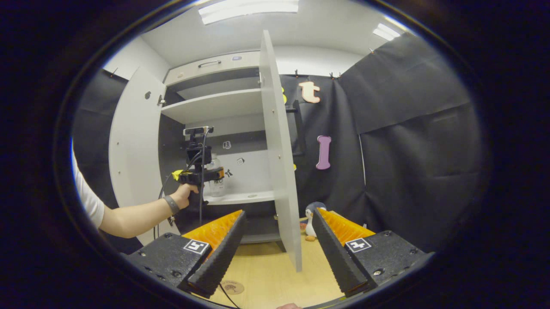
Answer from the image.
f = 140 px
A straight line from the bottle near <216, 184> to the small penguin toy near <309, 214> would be 44.5 centimetres long.
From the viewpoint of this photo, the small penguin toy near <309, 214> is 57.7 centimetres away.
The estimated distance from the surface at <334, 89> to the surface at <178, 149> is 134.8 centimetres.
